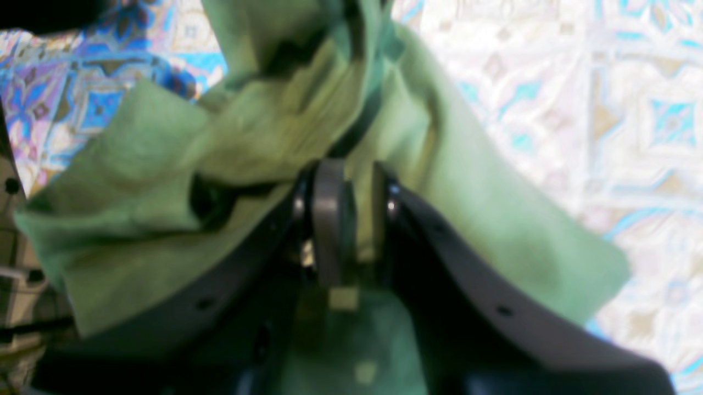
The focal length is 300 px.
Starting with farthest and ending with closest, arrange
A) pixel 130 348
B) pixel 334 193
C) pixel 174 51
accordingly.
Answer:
1. pixel 174 51
2. pixel 334 193
3. pixel 130 348

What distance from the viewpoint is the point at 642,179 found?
144mm

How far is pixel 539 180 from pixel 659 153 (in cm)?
5.7

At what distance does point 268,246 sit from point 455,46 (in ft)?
0.51

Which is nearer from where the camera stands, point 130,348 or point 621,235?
point 130,348

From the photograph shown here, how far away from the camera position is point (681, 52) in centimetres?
14.7

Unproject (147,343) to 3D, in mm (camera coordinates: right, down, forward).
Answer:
(-32, 23, 46)

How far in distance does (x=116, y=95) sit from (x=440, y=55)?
21.8cm

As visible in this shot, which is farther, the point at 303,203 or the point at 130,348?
the point at 303,203

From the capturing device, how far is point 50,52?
225 mm

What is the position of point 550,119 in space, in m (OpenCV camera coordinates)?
(0.103, -0.041, 0.155)

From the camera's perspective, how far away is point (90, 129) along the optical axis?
0.683 ft

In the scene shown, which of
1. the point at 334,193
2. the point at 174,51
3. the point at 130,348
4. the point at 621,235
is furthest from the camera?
the point at 174,51

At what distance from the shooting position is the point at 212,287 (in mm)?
62

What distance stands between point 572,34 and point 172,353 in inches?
8.39

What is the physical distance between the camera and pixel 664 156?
143mm

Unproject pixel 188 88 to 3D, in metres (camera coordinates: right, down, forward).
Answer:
(-0.108, -0.073, 0.199)

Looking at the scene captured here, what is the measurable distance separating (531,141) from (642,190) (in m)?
0.06

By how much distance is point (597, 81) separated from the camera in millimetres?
153

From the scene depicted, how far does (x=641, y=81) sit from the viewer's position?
0.15 metres

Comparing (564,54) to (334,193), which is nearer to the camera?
(334,193)

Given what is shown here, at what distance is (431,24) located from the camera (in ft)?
0.56

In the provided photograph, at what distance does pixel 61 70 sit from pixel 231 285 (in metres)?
0.27
